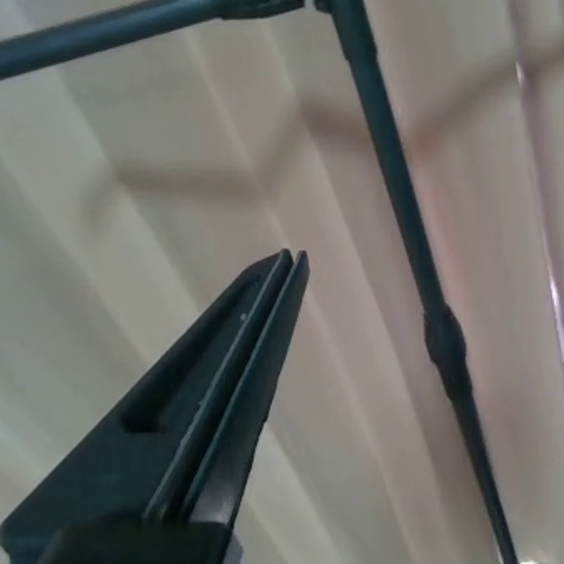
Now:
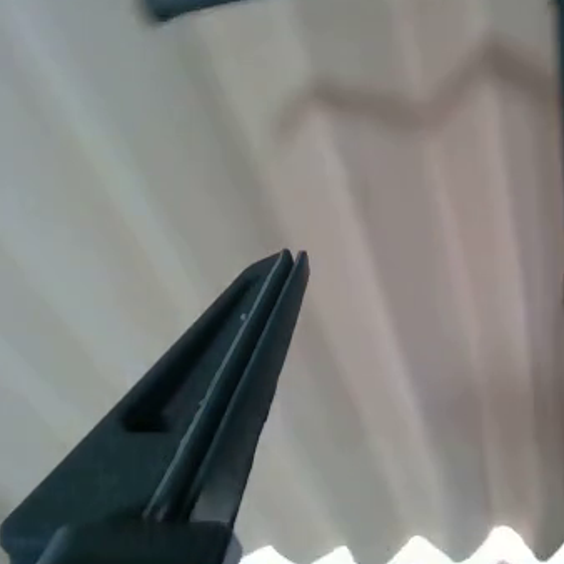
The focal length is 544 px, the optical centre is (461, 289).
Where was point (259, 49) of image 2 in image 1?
[40, 135]
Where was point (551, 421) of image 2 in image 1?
[456, 473]
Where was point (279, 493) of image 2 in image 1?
out of view
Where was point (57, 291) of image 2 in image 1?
out of view
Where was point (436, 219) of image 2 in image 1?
hidden
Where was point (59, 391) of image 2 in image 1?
out of view
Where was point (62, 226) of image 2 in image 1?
out of view
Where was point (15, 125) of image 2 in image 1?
out of view
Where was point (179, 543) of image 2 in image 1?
on the gripper
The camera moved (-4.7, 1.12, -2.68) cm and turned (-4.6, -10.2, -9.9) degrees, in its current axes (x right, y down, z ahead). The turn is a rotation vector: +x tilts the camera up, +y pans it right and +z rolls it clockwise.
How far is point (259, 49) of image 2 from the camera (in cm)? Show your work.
Match in image 1: (40, 135)
Lens distortion: too large to triangulate
Depth by eye ≈ 52.9 cm
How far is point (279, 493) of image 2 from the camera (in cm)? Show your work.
Match in image 1: out of view, so can't triangulate
Depth by eye ≈ 99.4 cm
